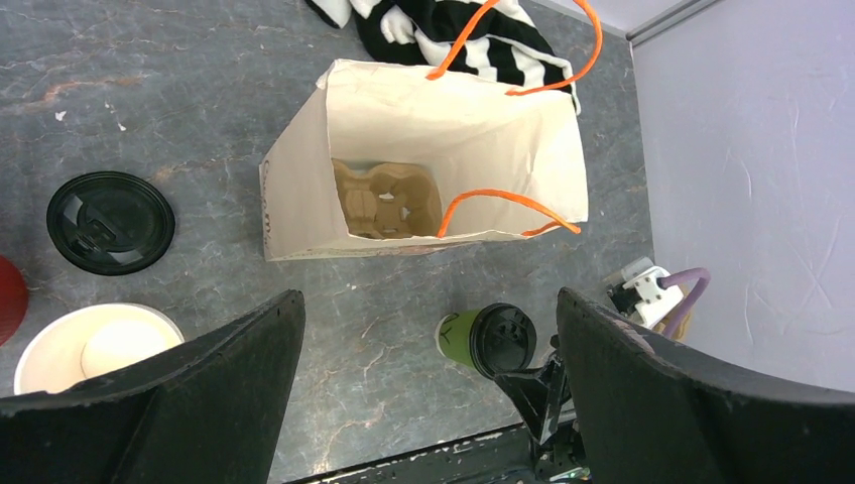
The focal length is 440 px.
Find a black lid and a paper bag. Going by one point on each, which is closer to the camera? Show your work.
Black lid: at (111, 217), depth ≈ 39.7 cm
Paper bag: at (488, 138), depth ≈ 45.1 cm
Compare the depths: 39.7 < 45.1
Closer: black lid
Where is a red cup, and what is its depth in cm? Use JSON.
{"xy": [13, 286], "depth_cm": 35.6}
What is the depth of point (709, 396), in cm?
6.7
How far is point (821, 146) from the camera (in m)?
0.676
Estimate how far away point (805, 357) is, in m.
0.689
